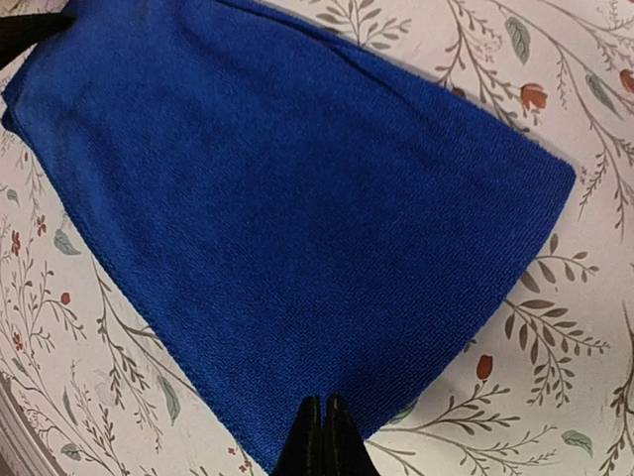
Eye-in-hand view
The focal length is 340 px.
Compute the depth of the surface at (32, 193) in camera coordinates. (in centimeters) It's about 17.4 centimeters away.
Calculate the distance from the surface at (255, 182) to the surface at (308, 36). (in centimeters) They're about 6.3 centimeters apart.
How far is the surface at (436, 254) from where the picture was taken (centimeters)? About 10.7 centimeters.
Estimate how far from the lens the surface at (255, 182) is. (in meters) It's roughly 0.122 meters from the lens.
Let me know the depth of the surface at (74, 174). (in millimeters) The depth is 146 millimeters.
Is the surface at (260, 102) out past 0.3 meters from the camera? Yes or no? No.
